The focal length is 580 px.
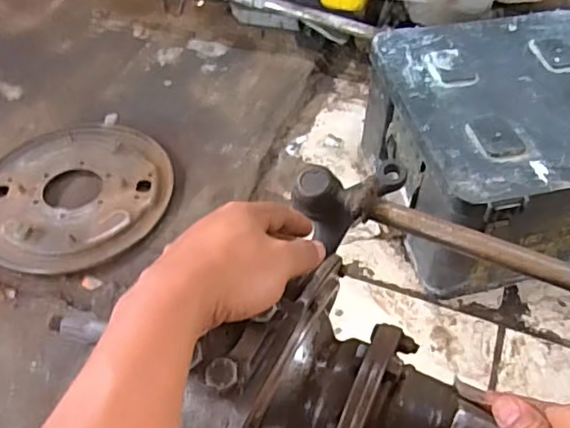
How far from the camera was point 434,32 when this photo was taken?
0.87m

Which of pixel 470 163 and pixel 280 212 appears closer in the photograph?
pixel 280 212

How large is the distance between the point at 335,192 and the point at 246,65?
68.0 cm

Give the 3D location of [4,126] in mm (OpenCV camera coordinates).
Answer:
(-478, -150, 1028)

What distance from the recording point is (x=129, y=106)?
3.511 feet

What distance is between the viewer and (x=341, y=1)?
107.8 centimetres

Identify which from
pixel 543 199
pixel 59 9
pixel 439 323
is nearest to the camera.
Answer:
pixel 543 199

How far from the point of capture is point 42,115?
1.04 meters

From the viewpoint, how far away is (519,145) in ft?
2.39

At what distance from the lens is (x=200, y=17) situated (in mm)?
1240

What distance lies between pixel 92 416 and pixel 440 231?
13.02 inches

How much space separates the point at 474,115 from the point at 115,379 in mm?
642

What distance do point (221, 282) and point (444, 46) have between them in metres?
0.66

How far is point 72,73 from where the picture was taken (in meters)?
1.11

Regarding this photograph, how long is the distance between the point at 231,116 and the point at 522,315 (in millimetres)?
590

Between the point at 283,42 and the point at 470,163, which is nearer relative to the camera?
the point at 470,163

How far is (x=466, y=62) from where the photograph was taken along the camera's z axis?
836 millimetres

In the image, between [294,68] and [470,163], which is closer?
[470,163]

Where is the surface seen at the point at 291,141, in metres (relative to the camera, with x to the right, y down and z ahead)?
(0.012, -0.130, 1.043)

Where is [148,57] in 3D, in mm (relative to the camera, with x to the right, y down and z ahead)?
(-266, -306, 1152)

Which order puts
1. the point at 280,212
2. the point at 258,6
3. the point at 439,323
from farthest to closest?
the point at 258,6
the point at 439,323
the point at 280,212

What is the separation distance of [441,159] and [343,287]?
0.818 ft

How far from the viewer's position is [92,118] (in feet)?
3.44
